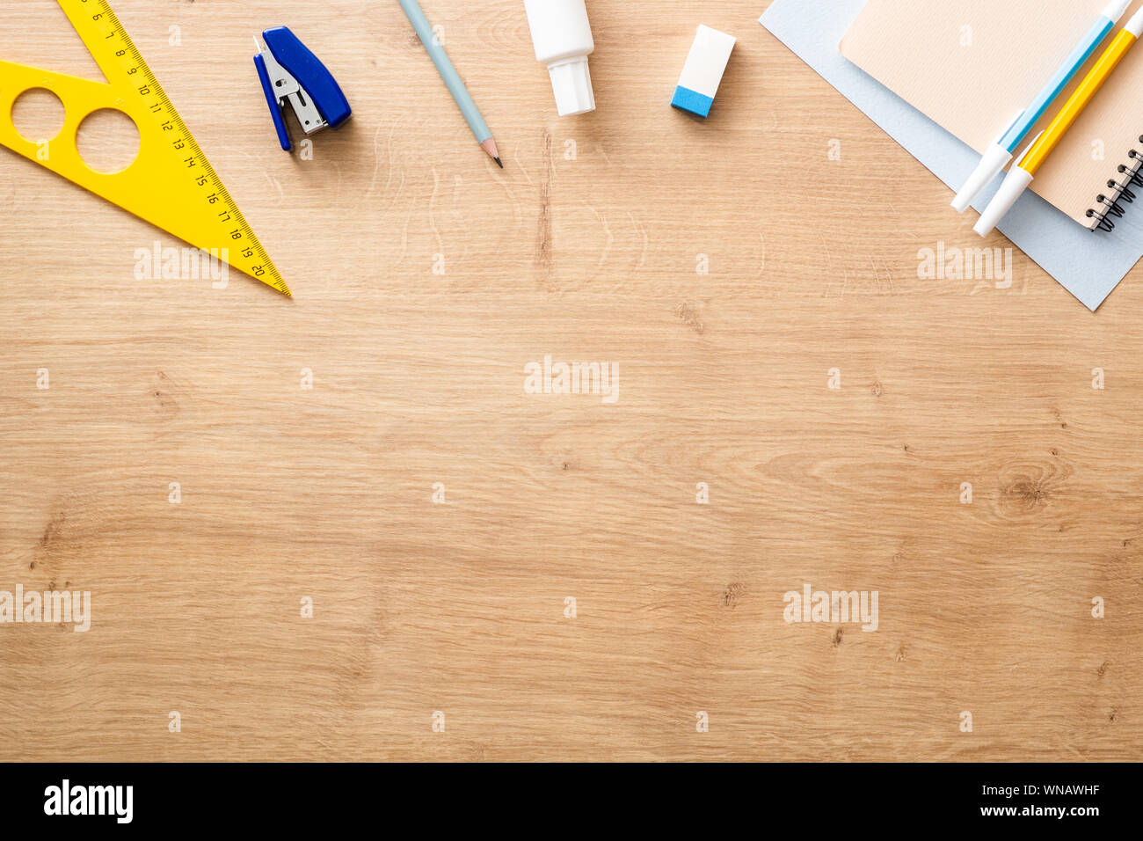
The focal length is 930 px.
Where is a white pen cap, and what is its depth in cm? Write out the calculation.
Pixel: (1004, 201)
Opposite edges: (979, 233), (1025, 170)
Size in pixels = √((1025 - 979)² + (233 - 170)²) = 78 px
Physical size ≈ 3.4 cm
Depth = focal length × physical size / size in pixels = 930 × 3.4 / 78 = 40.5 cm
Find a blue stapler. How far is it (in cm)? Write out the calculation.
Pixel: (298, 84)
Opposite edges: (263, 32), (326, 127)
Size in pixels = √((326 - 263)² + (127 - 32)²) = 114 px
Physical size ≈ 4.9 cm
Depth = focal length × physical size / size in pixels = 930 × 4.9 / 114 = 40.0 cm
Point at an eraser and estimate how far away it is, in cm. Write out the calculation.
Pixel: (703, 71)
Opposite edges: (688, 110), (718, 31)
Size in pixels = √((718 - 688)² + (110 - 31)²) = 85 px
Physical size ≈ 3.7 cm
Depth = focal length × physical size / size in pixels = 930 × 3.7 / 85 = 40.5 cm
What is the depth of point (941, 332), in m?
0.416
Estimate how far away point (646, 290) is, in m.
0.416
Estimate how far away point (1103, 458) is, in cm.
41.7
